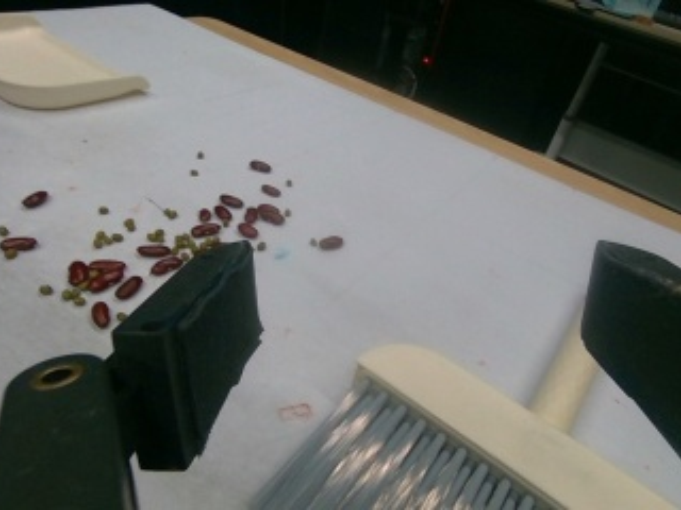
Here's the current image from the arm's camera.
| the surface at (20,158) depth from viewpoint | 321 mm. |
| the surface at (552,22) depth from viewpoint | 993 mm. |
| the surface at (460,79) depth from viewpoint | 1802 mm. |
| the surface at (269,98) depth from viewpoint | 466 mm. |
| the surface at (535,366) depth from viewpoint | 244 mm. |
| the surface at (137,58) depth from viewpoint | 491 mm. |
